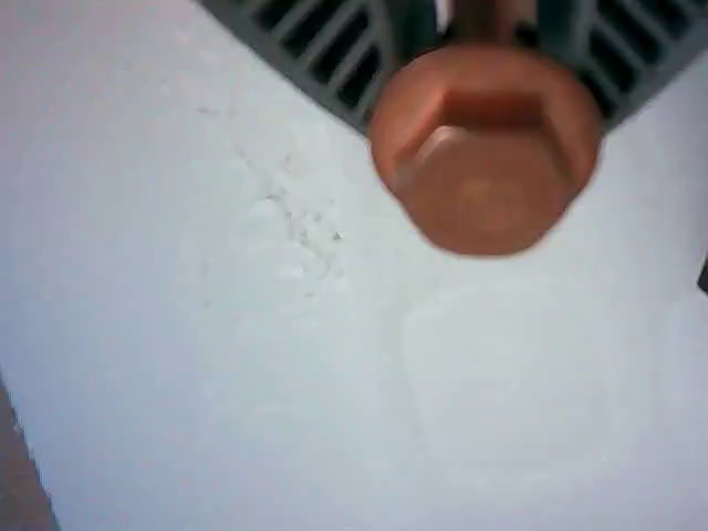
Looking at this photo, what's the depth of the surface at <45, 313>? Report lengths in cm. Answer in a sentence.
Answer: It's roughly 20.9 cm from the lens.
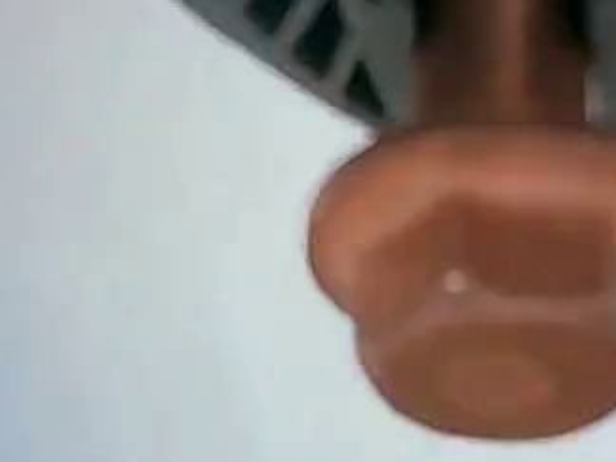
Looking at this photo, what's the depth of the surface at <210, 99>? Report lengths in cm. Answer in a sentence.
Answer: It's roughly 19.7 cm from the lens.
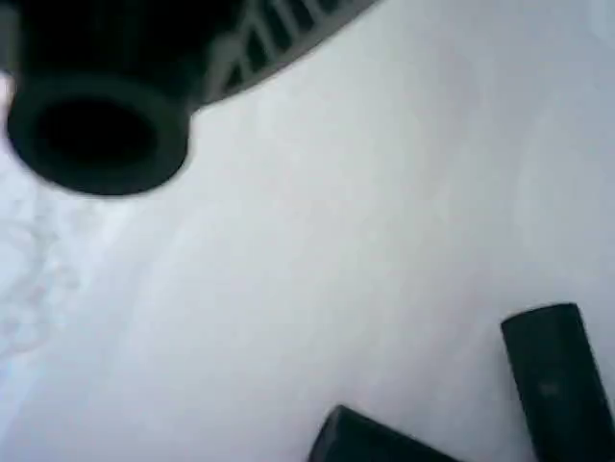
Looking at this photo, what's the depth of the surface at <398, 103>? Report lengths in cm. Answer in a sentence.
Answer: It's roughly 21.4 cm from the lens.
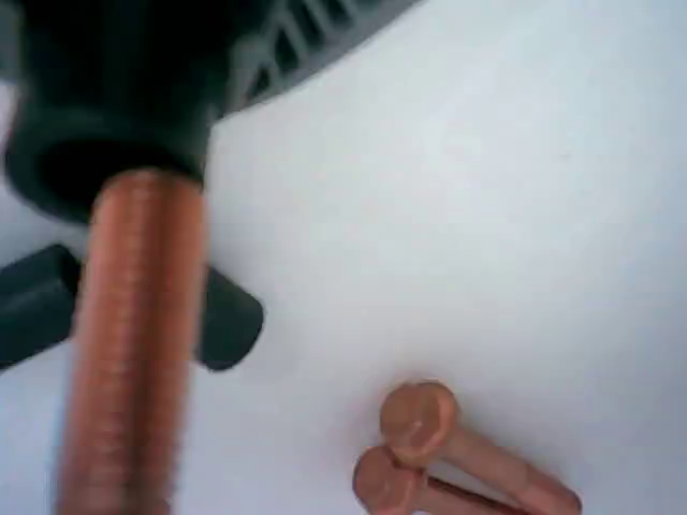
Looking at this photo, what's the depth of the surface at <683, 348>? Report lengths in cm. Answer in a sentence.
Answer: It's roughly 17.7 cm from the lens.
